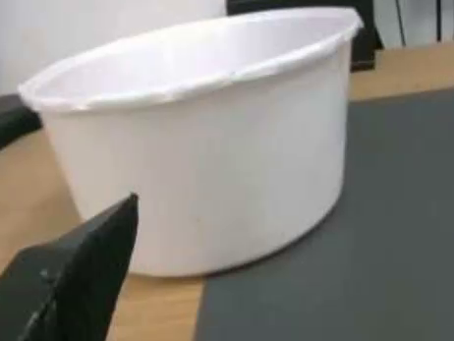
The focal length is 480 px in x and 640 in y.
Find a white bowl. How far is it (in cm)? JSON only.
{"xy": [212, 119], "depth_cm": 24.1}
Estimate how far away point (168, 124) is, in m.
0.238
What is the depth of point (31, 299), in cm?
8.4
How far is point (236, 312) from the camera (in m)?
0.252
